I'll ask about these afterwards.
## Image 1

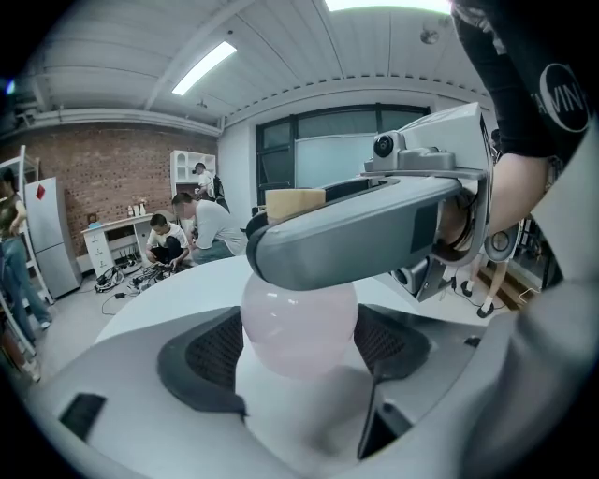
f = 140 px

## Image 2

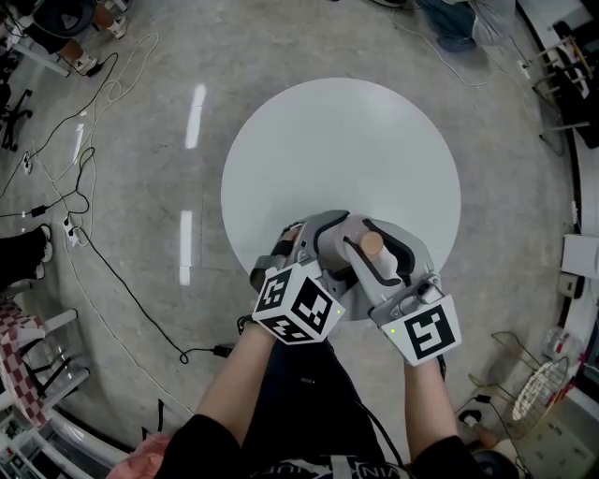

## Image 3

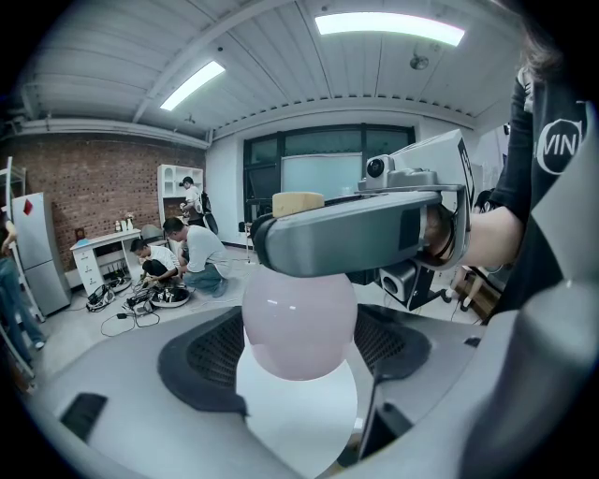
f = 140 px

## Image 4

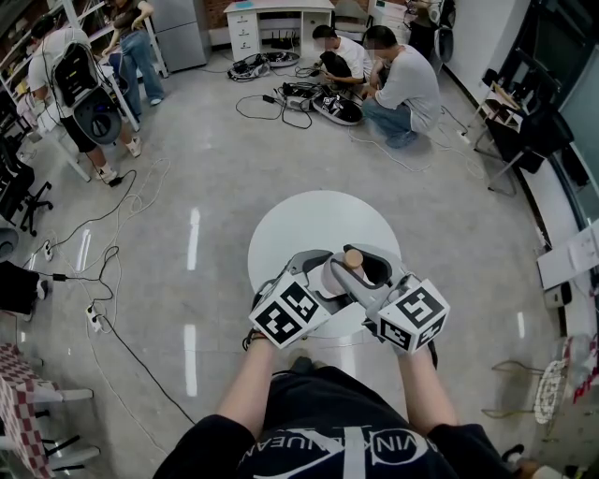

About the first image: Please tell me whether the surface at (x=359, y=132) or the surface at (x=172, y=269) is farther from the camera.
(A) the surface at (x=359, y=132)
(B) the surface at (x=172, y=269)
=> A
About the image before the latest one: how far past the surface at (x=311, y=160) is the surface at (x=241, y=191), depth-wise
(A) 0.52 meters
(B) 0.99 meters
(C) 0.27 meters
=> A
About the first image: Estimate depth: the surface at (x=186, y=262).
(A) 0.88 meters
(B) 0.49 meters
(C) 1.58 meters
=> C
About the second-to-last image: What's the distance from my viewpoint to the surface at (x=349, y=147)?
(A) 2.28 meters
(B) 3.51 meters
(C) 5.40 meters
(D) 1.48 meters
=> A
